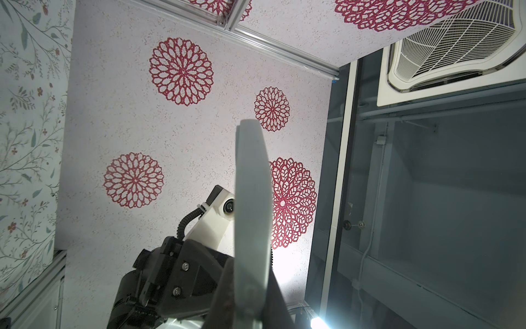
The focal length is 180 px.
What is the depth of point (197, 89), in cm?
65.9
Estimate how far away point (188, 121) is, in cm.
65.5
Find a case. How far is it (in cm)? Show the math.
Location: (252, 199)
Endpoints: (234, 223), (272, 224)
Span in the image = √((272 − 234)² + (224 − 223)²) = 38 px
Real span ≈ 1.3 cm
Depth = focal length × real span ÷ span in the image = 180 × 1.3 ÷ 38 = 6.2 cm
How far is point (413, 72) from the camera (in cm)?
154.1
